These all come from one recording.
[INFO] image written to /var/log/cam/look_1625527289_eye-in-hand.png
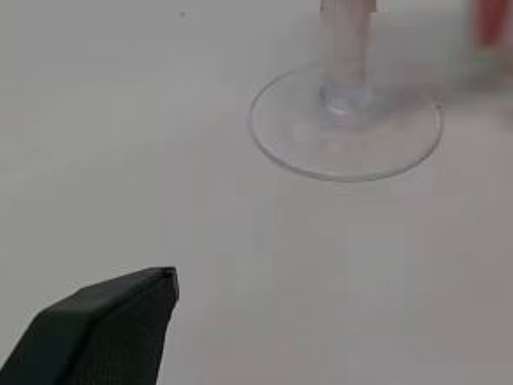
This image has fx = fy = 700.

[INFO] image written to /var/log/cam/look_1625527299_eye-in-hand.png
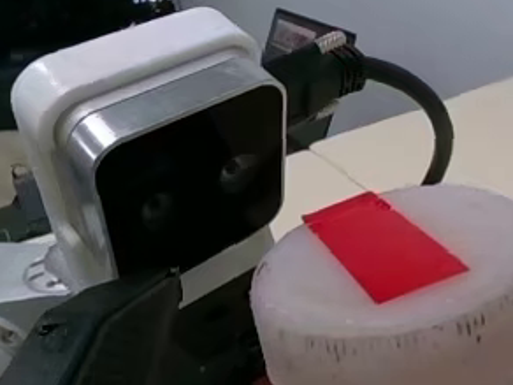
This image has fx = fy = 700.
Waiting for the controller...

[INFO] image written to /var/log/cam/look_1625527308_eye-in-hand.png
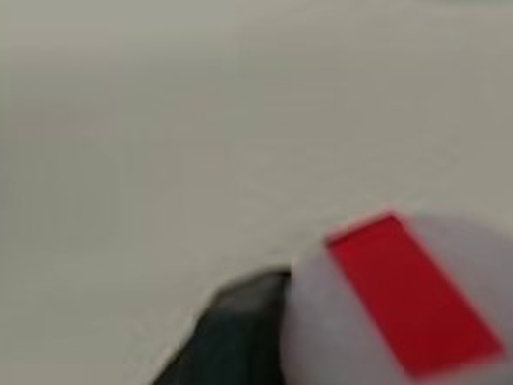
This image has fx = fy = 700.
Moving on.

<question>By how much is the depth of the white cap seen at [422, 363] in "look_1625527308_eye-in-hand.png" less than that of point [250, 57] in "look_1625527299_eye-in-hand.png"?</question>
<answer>66mm</answer>
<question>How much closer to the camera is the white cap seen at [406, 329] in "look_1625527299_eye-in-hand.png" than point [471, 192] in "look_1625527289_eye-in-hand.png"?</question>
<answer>139mm</answer>
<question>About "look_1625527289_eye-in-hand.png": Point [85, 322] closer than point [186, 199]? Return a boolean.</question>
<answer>true</answer>
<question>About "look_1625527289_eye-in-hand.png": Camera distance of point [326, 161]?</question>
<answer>roughly 239mm</answer>
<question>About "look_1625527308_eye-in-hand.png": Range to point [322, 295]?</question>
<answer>roughly 86mm</answer>
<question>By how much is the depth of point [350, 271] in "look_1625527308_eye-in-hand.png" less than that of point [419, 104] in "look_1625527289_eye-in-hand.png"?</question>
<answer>172mm</answer>
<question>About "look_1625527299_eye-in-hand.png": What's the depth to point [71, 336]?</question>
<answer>roughly 78mm</answer>
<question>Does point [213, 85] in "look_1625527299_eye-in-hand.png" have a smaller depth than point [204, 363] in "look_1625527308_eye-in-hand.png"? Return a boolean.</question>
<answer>false</answer>
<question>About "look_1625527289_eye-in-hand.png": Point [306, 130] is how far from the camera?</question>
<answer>roughly 252mm</answer>
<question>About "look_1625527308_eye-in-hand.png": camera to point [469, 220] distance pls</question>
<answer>roughly 90mm</answer>
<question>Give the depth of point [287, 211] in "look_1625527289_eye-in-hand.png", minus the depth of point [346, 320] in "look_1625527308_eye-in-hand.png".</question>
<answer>142mm</answer>
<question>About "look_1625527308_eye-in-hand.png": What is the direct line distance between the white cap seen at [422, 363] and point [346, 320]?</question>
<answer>roughly 11mm</answer>
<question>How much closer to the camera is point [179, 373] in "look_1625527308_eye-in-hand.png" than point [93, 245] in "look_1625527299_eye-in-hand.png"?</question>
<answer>65mm</answer>
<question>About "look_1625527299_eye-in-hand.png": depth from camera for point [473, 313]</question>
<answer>roughly 85mm</answer>
